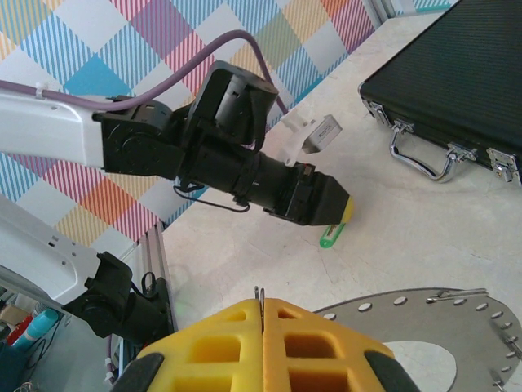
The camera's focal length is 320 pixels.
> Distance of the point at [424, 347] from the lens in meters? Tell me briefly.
Somewhere near 0.264 metres.
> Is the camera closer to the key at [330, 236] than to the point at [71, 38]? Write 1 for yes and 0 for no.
1
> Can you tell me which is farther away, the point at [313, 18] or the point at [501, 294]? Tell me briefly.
The point at [313, 18] is farther.
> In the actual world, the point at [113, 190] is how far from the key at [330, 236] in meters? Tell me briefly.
Straight line: 0.520 metres.
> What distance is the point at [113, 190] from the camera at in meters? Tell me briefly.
That's 0.712 metres.
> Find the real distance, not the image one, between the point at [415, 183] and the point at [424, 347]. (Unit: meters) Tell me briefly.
approx 0.189 metres
